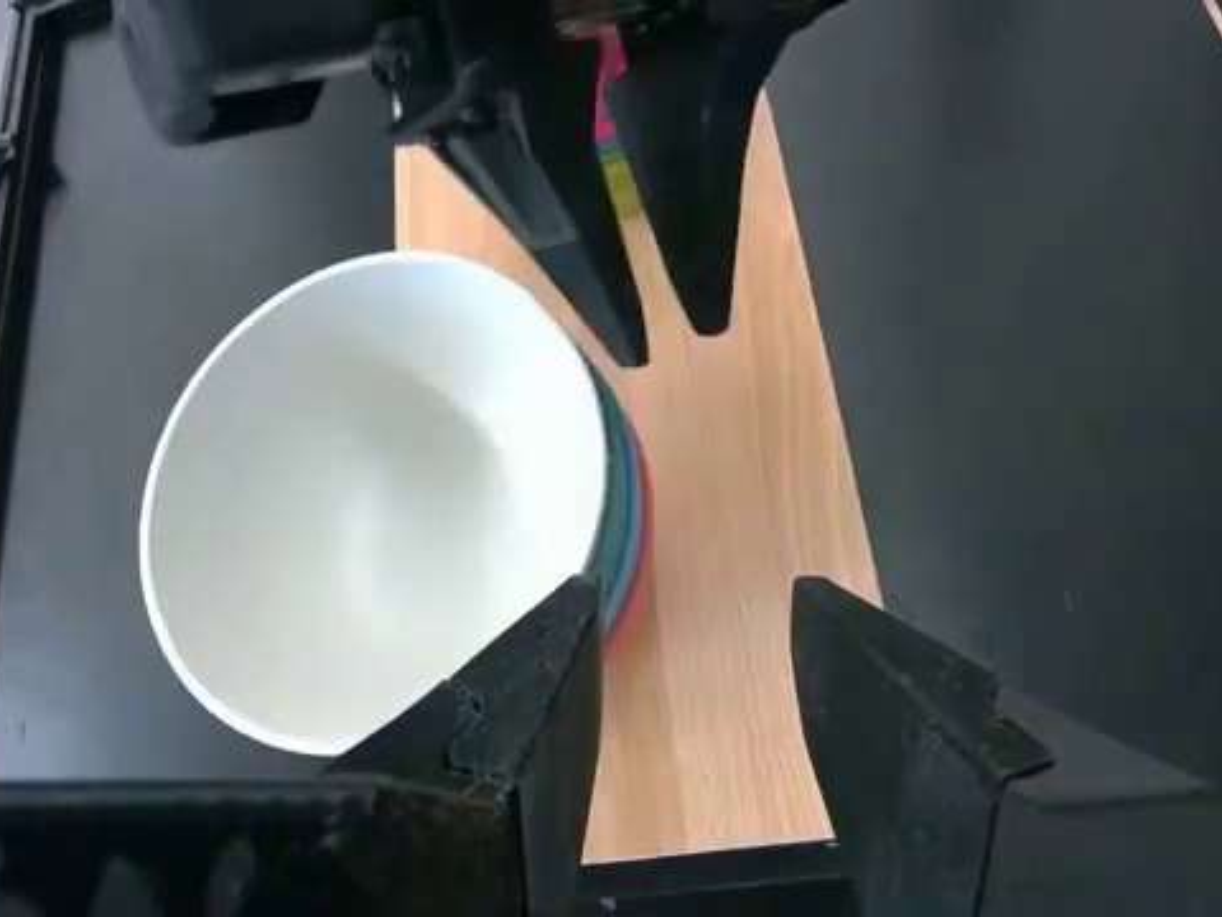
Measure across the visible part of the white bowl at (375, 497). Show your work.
Real span ≈ 14.8 cm
Opposite edges: (161, 647), (559, 326)
Span in the image = √((559 - 161)² + (647 - 326)²) = 511 px
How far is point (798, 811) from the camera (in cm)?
30.0
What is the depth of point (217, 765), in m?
0.399
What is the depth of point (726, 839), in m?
0.303
